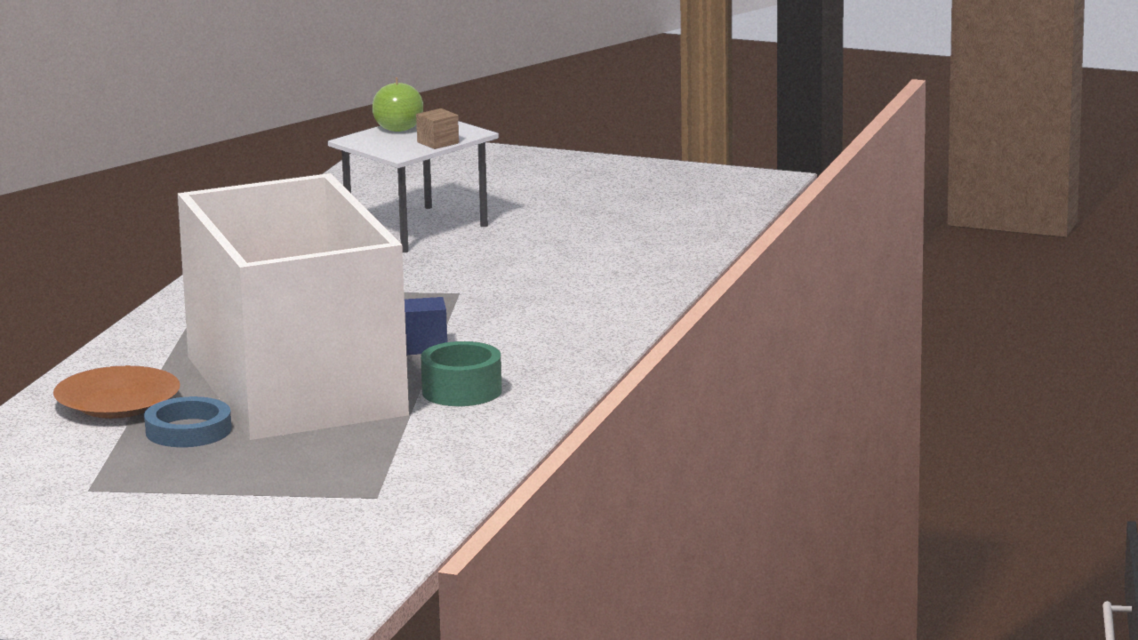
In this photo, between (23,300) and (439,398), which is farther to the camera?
(23,300)

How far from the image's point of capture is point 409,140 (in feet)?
15.680

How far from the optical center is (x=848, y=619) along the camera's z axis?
4.851m

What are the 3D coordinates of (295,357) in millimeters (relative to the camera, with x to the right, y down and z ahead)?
(-327, 45, 4109)

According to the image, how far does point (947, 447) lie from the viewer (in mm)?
6263

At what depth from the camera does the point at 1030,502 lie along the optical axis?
6.022 m

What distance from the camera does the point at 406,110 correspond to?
4.781 meters

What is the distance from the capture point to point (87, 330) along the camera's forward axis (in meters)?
6.928

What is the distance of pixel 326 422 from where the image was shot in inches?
163.43

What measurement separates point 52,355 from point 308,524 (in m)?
3.009

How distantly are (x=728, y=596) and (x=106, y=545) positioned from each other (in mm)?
843

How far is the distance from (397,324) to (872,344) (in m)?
0.924

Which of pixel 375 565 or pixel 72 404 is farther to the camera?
pixel 72 404

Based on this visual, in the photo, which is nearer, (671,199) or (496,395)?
(496,395)

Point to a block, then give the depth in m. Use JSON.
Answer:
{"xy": [437, 128], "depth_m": 4.729}

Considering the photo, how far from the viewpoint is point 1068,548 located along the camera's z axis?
583.6 cm

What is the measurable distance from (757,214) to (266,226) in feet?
2.723

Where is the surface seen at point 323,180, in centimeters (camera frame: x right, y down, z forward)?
(-31.2, -17.8, 436.1)
